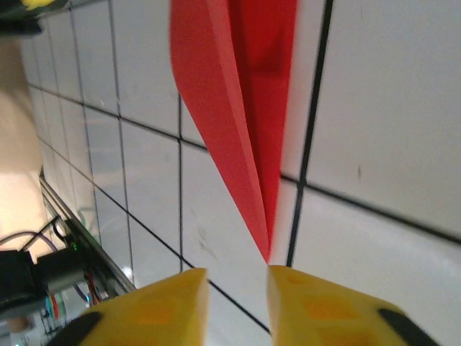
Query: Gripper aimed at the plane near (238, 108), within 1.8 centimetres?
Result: Nope
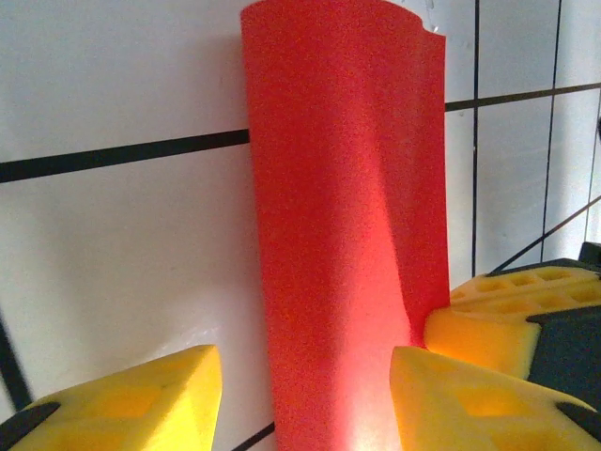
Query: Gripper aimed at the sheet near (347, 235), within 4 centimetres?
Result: Yep
